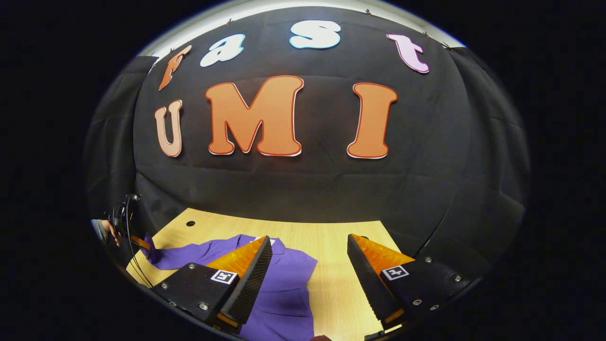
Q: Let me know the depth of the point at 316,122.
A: 18.1 in, roughly.
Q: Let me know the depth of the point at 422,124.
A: 16.9 in, roughly.
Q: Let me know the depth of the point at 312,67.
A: 14.5 in, roughly.
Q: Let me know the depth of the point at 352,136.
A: 18.9 in, roughly.
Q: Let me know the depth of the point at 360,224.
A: 27.6 in, roughly.
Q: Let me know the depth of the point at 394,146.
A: 19.3 in, roughly.
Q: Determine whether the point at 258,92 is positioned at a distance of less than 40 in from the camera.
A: yes
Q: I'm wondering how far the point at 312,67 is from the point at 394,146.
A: My estimate is 16.8 in.
